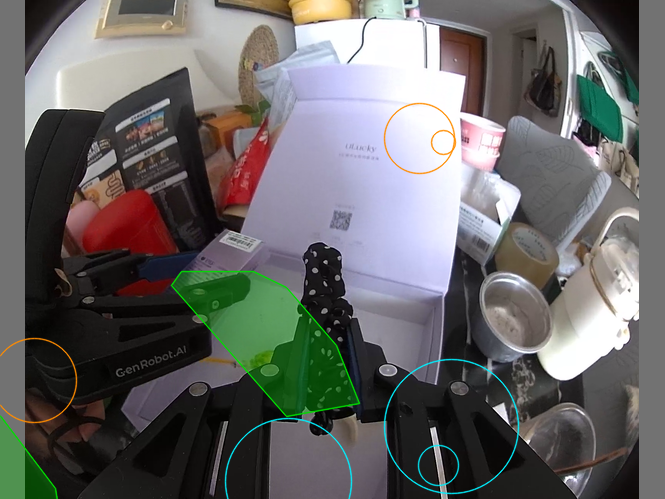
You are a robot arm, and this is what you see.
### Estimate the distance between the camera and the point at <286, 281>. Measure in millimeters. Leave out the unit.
267

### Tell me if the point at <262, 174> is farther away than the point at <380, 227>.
yes

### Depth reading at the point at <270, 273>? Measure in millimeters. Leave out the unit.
267

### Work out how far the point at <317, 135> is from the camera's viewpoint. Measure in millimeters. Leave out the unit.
257

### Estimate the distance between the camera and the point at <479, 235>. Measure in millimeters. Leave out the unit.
272

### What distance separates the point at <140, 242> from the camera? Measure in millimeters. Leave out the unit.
179

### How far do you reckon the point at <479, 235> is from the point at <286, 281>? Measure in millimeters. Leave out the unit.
259

